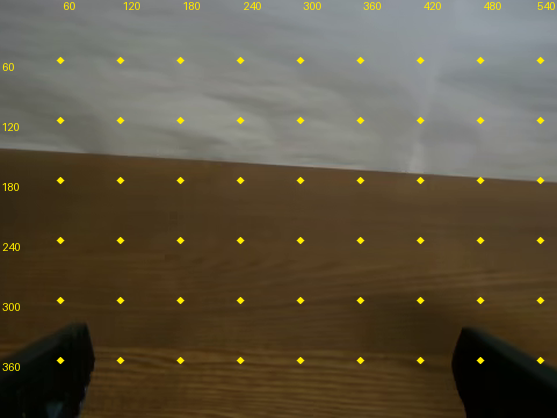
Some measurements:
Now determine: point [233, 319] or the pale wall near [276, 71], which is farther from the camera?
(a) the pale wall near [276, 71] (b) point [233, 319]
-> (a) the pale wall near [276, 71]
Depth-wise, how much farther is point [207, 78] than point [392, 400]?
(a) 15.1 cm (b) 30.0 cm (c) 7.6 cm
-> (b) 30.0 cm
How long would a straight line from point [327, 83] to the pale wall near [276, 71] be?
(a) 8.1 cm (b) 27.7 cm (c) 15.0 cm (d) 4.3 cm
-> (a) 8.1 cm
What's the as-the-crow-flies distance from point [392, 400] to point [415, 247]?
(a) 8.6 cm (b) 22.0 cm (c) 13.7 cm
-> (b) 22.0 cm
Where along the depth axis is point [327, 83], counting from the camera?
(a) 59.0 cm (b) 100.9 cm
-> (a) 59.0 cm
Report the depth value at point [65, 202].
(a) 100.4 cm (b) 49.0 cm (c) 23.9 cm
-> (b) 49.0 cm
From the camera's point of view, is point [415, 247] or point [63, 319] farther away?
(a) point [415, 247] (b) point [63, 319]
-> (a) point [415, 247]
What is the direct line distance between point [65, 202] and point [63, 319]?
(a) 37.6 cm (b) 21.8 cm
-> (b) 21.8 cm
